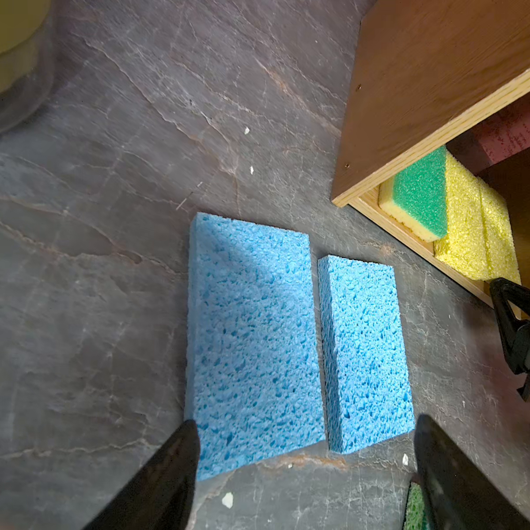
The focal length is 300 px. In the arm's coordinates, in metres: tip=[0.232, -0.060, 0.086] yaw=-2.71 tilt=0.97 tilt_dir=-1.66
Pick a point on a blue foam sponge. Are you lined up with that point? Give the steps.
Blue foam sponge: pixel (253, 405)
Going straight down, the gripper lands at: (222, 416)
Gap right in the image ≈ 0.016 m
Gap up in the image ≈ 0.004 m
Image right, in the arm's axes = (cos(yaw), sin(yaw)) = (cos(-2.71), sin(-2.71)) = (-0.908, -0.418)
Image up, in the arm's axes = (-sin(yaw), cos(yaw)) = (0.418, -0.908)
Move = gap right · image right + gap up · image up = 0.016 · (-0.908, -0.418) + 0.004 · (0.418, -0.908) = (-0.013, -0.010) m
Target = tip + move = (0.232, -0.060) + (-0.013, -0.010) = (0.219, -0.070) m
Distance to move = √((-0.013)² + (-0.010)²) = 0.016 m
Lined up (within 0.02 m)? 0.016 < 0.02, so yes
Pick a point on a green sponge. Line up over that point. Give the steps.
Green sponge: pixel (412, 197)
Going straight down, the gripper lands at: (222, 416)
Gap right in the image ≈ 0.141 m
Gap up in the image ≈ 0.148 m
Image right, in the arm's axes = (cos(yaw), sin(yaw)) = (cos(-2.71), sin(-2.71)) = (-0.908, -0.418)
Image up, in the arm's axes = (-sin(yaw), cos(yaw)) = (0.418, -0.908)
Move = gap right · image right + gap up · image up = 0.141 · (-0.908, -0.418) + 0.148 · (0.418, -0.908) = (-0.066, -0.193) m
Target = tip + move = (0.232, -0.060) + (-0.066, -0.193) = (0.166, -0.253) m
Distance to move = √((-0.066)² + (-0.193)²) = 0.204 m
Lined up to begin with (within 0.02 m)? 0.204 ≥ 0.02, so no
